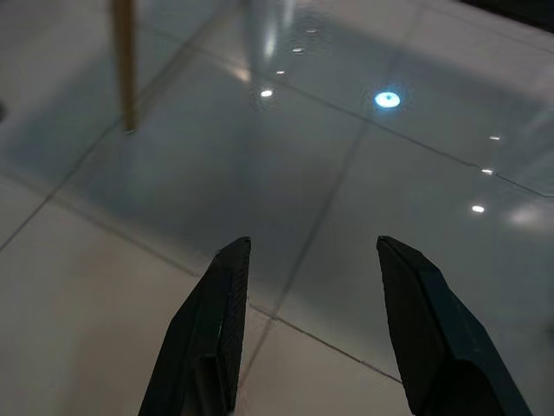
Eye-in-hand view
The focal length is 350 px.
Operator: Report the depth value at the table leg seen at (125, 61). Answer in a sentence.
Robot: The range from the camera to the table leg seen at (125, 61) is 29.5 inches.
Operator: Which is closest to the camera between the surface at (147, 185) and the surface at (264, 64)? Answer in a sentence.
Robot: Between the surface at (264, 64) and the surface at (147, 185), the nearer to the camera turns out to be the surface at (147, 185).
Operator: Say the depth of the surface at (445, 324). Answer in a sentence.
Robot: Relative to the camera, the surface at (445, 324) sits at a depth of 2.8 inches.
